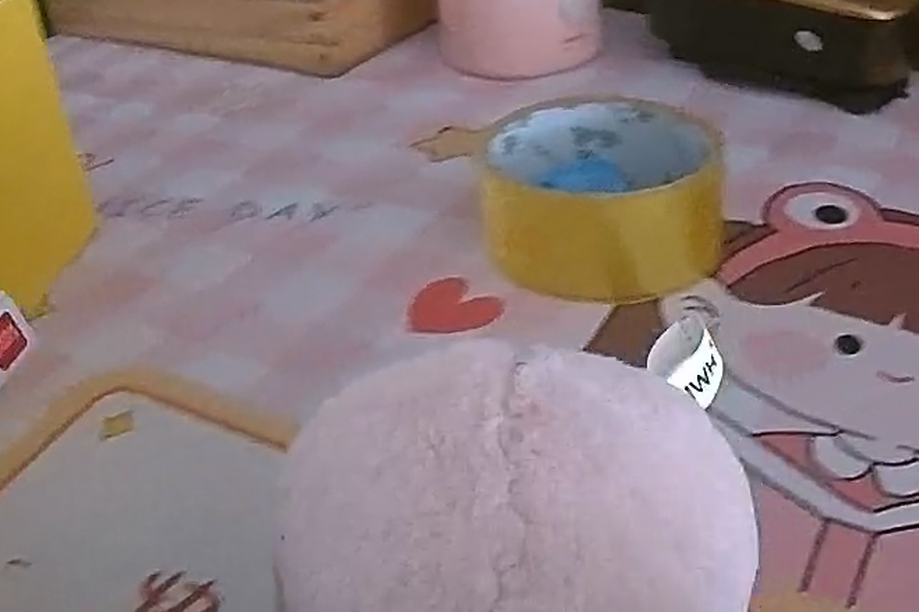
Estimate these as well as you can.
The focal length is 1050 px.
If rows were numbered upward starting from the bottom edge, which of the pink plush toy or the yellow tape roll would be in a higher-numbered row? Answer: the yellow tape roll
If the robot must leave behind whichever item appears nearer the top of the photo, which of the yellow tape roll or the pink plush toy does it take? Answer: the pink plush toy
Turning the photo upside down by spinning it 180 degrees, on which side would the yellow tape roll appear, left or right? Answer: left
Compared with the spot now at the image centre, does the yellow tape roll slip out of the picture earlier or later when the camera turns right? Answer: later
